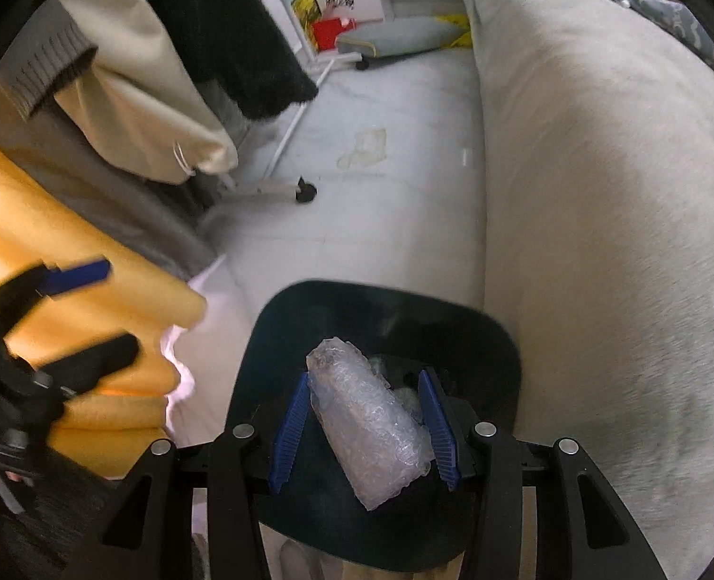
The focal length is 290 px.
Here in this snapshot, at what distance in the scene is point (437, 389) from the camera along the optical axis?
0.316 ft

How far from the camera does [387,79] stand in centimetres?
78.5

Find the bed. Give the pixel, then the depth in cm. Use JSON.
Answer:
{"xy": [602, 217], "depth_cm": 10.1}

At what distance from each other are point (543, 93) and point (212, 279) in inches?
28.20

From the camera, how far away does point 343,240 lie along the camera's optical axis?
588mm

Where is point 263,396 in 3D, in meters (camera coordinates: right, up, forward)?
(-0.091, -0.102, 0.258)

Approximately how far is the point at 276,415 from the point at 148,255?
0.597 m

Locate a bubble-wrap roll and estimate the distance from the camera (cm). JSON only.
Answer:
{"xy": [370, 425], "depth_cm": 9.8}

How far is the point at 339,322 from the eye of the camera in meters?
0.326

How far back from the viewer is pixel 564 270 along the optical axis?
13.1cm

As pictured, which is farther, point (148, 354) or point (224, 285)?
point (224, 285)

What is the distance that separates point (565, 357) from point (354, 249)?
487 mm

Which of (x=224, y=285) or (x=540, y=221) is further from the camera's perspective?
(x=224, y=285)

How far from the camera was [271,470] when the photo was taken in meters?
0.062

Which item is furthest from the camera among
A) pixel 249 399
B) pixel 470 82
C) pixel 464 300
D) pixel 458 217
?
pixel 470 82

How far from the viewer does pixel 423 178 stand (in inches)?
23.51

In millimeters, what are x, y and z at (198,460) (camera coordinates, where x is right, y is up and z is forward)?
(-45, -48, 63)

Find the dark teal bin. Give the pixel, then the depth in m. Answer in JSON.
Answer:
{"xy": [488, 335], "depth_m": 0.204}

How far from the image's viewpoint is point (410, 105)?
0.705m

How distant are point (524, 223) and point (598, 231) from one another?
0.346 feet
